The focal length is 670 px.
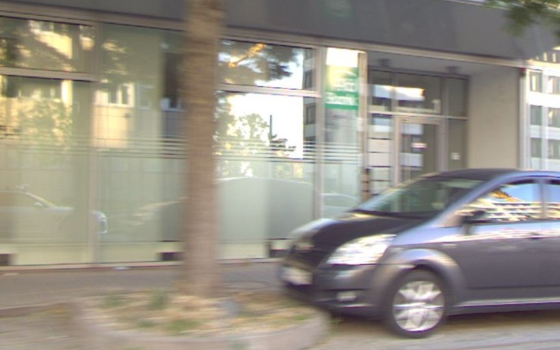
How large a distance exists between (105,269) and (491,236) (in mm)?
5512

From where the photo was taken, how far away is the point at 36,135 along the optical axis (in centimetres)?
961

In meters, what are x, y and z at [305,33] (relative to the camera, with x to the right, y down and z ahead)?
(0.42, -2.26, 11.16)

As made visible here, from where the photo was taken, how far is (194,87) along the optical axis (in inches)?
246

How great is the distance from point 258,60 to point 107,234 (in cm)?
366

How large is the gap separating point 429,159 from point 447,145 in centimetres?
65

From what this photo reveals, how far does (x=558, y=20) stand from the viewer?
660 cm

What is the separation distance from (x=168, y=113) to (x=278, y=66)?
4.36 metres

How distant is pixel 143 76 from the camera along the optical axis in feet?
34.1

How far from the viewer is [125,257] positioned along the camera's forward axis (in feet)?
33.3

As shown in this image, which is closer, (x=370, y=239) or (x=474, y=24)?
(x=370, y=239)

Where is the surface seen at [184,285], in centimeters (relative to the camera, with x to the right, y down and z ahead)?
(-88, 97, 615)

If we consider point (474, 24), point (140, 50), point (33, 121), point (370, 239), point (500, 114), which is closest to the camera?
point (370, 239)

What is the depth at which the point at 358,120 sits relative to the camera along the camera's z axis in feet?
38.1

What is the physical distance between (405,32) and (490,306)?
594cm

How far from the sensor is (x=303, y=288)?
6.57 m

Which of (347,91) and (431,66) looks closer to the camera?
(347,91)

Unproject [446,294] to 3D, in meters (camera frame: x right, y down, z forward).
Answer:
(1.59, 1.10, 6.49)

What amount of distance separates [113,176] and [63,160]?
772mm

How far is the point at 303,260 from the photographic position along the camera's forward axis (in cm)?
663

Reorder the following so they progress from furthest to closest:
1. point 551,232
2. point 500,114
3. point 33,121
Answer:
1. point 500,114
2. point 33,121
3. point 551,232

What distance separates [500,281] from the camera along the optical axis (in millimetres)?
6666

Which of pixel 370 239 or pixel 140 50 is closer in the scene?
pixel 370 239
